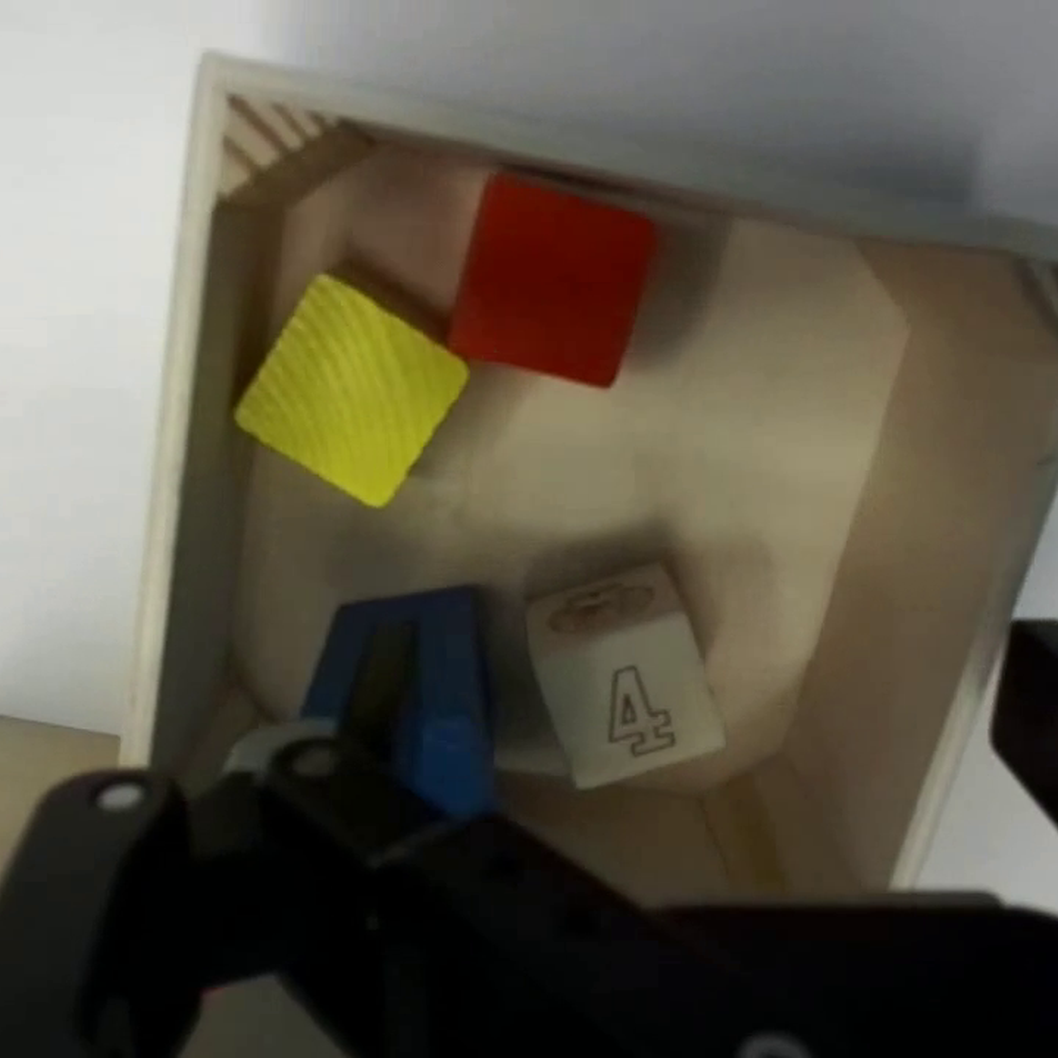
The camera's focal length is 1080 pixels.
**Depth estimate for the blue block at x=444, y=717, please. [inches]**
7.2

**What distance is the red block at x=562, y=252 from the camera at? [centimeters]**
17.6

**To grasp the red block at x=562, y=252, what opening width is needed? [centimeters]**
2.9

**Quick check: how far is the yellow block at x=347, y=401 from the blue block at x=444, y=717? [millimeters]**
56

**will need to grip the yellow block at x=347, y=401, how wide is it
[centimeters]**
3.0

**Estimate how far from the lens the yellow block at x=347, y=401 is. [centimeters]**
18.2

